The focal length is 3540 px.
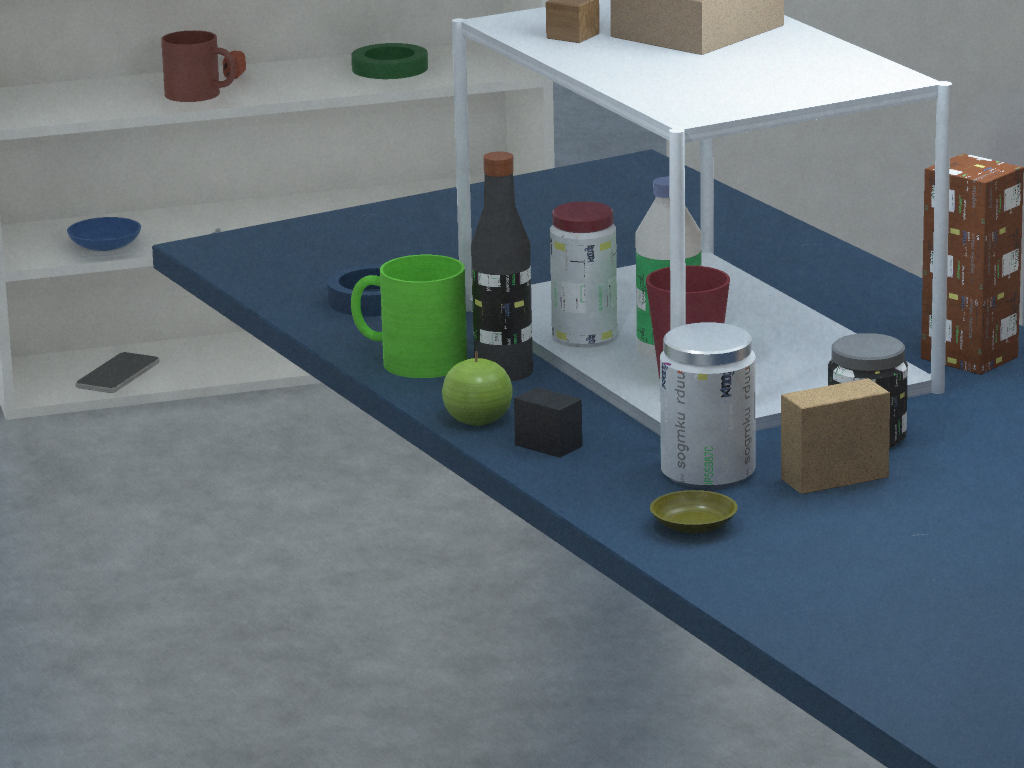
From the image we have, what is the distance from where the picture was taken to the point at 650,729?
4.238m

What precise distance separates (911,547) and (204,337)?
2471 millimetres

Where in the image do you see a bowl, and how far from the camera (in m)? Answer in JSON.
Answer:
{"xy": [693, 510], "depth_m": 3.267}

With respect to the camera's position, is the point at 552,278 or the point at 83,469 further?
the point at 83,469

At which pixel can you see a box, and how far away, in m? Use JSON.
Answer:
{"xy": [977, 263], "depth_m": 3.548}

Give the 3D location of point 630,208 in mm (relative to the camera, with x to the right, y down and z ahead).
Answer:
(138, -204, 4116)

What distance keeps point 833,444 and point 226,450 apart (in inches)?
76.16

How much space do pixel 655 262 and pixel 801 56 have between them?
0.253 meters

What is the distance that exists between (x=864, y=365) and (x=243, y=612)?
1423 mm

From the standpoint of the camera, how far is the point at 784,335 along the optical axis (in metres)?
3.668

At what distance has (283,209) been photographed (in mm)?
5400

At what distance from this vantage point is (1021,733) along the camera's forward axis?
2.839 meters

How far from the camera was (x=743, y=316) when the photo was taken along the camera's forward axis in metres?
3.725

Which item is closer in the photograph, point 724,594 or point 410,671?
point 724,594

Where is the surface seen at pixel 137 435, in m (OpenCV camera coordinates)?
(-0.547, 0.075, 5.164)

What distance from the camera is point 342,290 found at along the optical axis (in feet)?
12.464

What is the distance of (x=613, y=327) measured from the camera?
11.986ft

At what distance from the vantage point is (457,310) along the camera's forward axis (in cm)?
360.8

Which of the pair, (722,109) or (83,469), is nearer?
(722,109)
